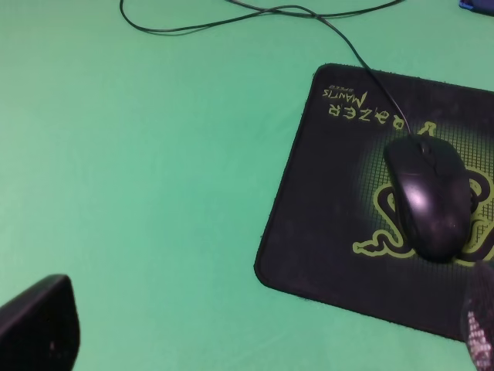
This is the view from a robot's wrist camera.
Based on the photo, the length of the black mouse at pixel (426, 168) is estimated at 4 in.
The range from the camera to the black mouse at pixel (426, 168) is 15 in.
